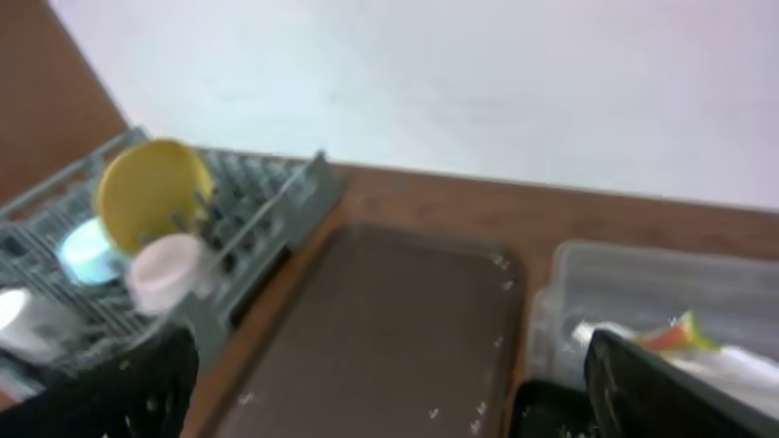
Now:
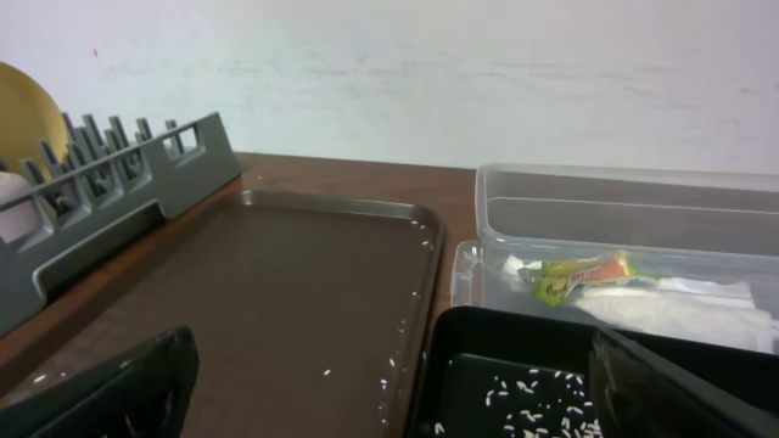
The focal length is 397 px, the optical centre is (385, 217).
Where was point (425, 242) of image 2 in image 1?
[507, 284]
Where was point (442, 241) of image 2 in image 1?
[523, 284]
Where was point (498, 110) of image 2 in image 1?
[582, 138]
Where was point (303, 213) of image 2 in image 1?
[401, 246]
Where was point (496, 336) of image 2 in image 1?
[563, 400]
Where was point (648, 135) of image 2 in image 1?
[746, 166]
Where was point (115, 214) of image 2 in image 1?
[261, 262]
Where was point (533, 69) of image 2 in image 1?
[622, 104]
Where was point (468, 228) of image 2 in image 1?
[545, 266]
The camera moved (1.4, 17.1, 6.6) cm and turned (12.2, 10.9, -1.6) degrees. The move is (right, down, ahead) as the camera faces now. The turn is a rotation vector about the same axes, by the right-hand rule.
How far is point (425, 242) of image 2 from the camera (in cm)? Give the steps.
Match in image 1: (507, 284)
Lens distortion: small
Without the rotation = (507, 284) rotated by (-12.2, -10.9, 1.6) degrees = (429, 374)
Parallax in y = 374 − 242 = 132 px
Pixels from centre = 374 − 217 = 157 px
Depth = (focal length × move down − pixels from centre × move ahead) / parallax = (397 × 17.1 − 157 × 6.6) / 132 = (6788.7 − 1036.2) / 132 = 5752.5 / 132 = 43.6 cm
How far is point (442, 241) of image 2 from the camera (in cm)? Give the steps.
Match in image 1: (523, 284)
Lens distortion: small
Without the rotation = (523, 284) rotated by (-12.2, -10.9, 1.6) degrees = (445, 373)
Parallax in y = 373 − 241 = 132 px
Pixels from centre = 373 − 217 = 156 px
Depth = (focal length × move down − pixels from centre × move ahead) / parallax = (397 × 17.1 − 156 × 6.6) / 132 = (6788.7 − 1029.6) / 132 = 5759.1 / 132 = 43.6 cm
